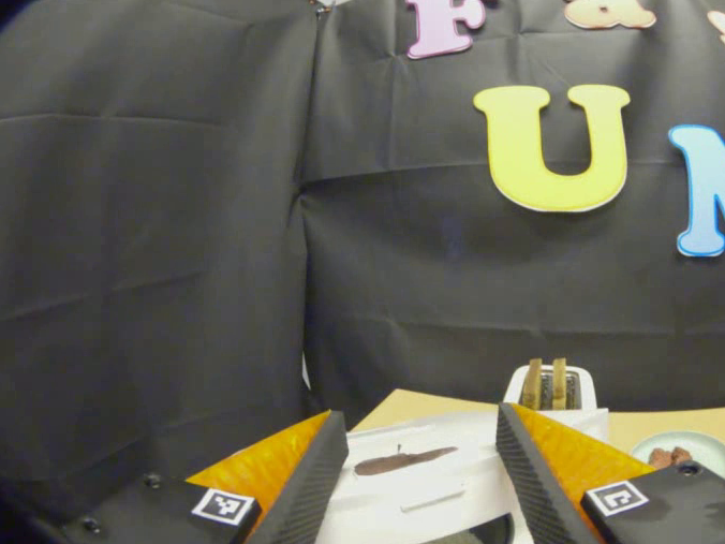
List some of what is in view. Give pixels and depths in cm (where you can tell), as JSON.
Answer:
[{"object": "green plate", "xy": [700, 450]}, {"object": "white toaster", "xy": [550, 390], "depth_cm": 43.3}]

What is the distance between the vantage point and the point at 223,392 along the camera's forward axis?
74.0 centimetres

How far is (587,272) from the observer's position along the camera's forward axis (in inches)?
23.75

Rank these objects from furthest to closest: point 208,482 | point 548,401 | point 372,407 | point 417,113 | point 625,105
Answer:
point 372,407 → point 417,113 → point 625,105 → point 548,401 → point 208,482

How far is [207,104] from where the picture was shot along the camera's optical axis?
702mm

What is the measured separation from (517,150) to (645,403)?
0.74 m

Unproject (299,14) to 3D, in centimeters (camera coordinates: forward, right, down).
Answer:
(87.1, -27.0, -102.1)

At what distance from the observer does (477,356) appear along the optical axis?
29.39 inches

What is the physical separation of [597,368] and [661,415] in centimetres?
22.0

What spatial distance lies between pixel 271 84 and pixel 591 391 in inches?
44.28

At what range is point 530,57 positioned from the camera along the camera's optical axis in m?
0.61

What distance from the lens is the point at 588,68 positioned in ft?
1.75

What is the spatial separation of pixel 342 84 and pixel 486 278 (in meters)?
0.77

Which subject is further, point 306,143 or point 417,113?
point 306,143

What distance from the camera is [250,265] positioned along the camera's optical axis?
0.82 m

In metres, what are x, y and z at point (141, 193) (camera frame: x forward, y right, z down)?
(0.611, -0.486, -0.184)

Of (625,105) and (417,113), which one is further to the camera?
(417,113)

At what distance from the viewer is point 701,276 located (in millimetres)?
453
